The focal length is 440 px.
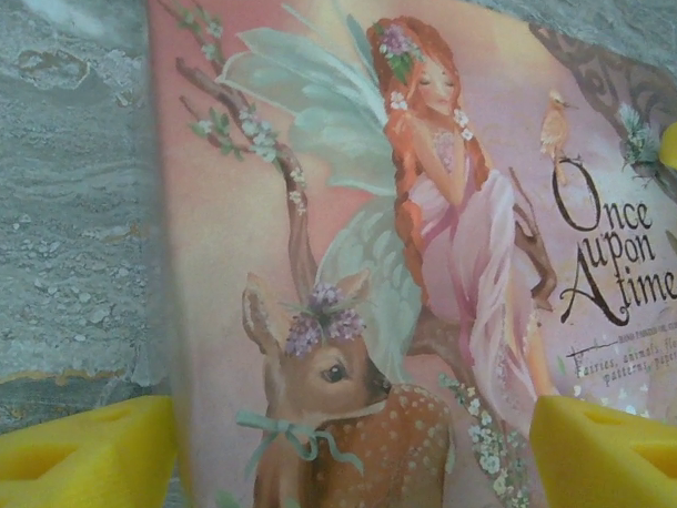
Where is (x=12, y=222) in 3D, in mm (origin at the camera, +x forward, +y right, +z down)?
(144, -107, -10)

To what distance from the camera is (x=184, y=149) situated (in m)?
0.086

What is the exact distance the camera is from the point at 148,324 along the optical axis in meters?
0.155

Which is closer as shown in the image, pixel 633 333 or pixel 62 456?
pixel 62 456

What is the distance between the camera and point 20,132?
0.499ft

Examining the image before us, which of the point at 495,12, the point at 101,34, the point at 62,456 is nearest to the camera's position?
the point at 62,456

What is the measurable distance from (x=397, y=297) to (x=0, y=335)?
0.124m

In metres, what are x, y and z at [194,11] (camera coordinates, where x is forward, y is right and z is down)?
(0.095, -0.031, -0.053)

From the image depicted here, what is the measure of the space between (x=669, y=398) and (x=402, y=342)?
0.368 ft

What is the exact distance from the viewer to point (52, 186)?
0.499ft

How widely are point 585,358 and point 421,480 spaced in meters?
0.070

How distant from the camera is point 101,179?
0.525ft

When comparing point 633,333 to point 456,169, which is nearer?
point 456,169

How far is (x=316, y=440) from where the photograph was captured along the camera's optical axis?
0.272 feet

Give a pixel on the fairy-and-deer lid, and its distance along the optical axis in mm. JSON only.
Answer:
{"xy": [354, 323], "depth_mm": 93}

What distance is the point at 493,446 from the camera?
0.104m

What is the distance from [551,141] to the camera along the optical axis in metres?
0.149

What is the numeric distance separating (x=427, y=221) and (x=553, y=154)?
6.8cm
